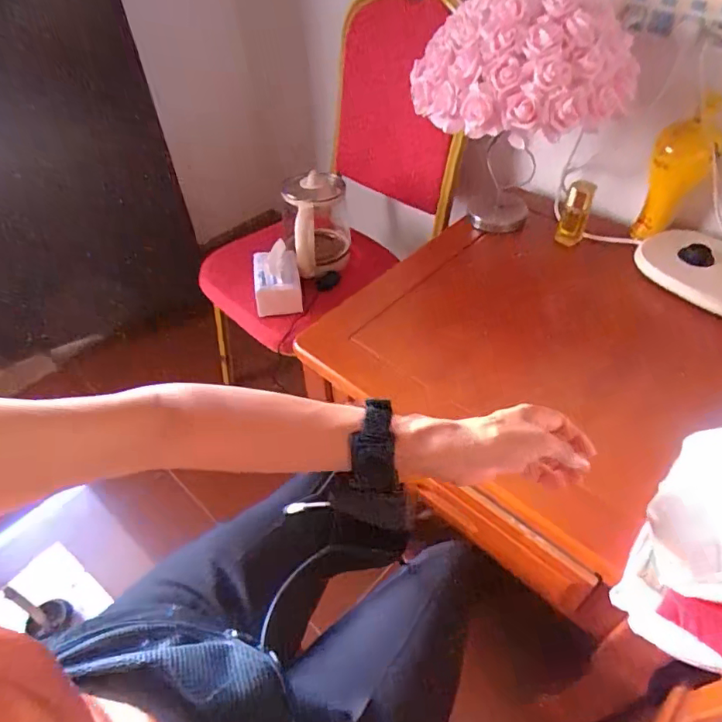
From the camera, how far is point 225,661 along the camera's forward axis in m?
0.427

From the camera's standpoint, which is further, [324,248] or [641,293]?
[324,248]

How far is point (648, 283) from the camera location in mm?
863

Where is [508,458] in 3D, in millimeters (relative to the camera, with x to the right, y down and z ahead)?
(119, 79, 407)

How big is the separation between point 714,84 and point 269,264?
827 mm

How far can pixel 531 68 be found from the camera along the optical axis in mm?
724

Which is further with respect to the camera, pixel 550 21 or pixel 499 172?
pixel 499 172

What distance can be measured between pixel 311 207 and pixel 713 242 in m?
0.708

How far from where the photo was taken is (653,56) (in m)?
0.834

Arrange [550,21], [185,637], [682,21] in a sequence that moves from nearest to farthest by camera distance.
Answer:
[185,637]
[550,21]
[682,21]

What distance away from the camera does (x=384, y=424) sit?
415mm

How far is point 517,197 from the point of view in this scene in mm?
1005

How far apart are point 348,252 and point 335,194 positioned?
0.163 metres

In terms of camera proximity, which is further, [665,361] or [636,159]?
[636,159]

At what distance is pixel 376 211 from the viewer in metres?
1.180

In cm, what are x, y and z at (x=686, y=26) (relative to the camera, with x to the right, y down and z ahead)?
(50.8, -52.1, 78.6)

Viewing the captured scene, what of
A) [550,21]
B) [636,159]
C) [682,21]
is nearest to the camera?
[550,21]

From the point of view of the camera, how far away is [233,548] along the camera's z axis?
60.1 centimetres

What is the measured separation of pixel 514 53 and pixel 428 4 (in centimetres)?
31.6

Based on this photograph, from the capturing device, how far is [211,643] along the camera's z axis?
1.439ft

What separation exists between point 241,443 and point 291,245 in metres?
0.757

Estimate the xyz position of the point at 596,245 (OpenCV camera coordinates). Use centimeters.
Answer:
(42.5, -20.8, 91.1)

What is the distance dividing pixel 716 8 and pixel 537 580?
885mm
